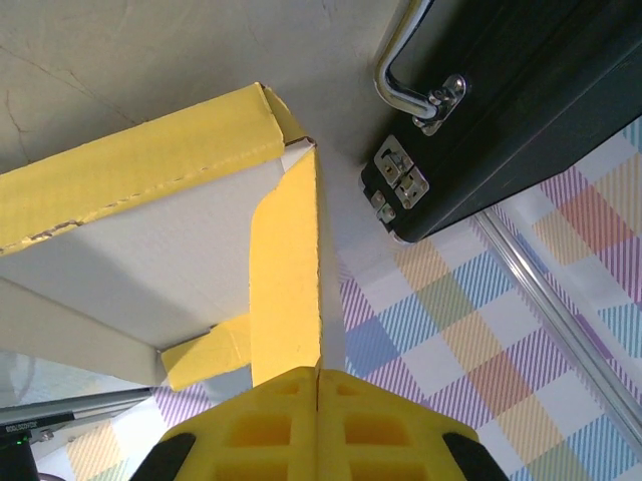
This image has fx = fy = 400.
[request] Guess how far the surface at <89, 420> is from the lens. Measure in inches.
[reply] Roughly 24.5 inches
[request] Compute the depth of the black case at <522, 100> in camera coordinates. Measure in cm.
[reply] Roughly 16.1 centimeters
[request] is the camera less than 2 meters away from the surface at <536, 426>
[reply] Yes
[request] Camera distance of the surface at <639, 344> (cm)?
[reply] Roughly 61.6 centimeters
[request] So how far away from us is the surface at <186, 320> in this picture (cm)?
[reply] Roughly 28.1 centimeters
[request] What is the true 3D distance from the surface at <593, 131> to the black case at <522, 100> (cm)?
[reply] Roughly 12.2 centimeters
